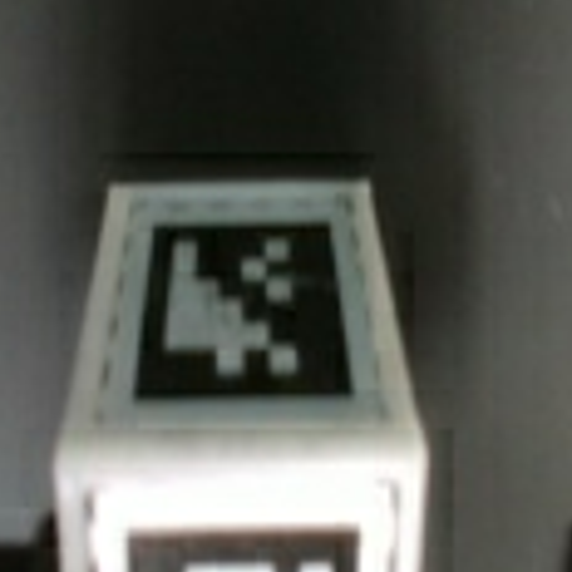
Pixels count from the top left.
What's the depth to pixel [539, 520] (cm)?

10.8

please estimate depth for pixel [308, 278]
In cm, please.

8.1

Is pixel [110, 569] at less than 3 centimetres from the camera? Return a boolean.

false

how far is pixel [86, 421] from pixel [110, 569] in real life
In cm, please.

0.7

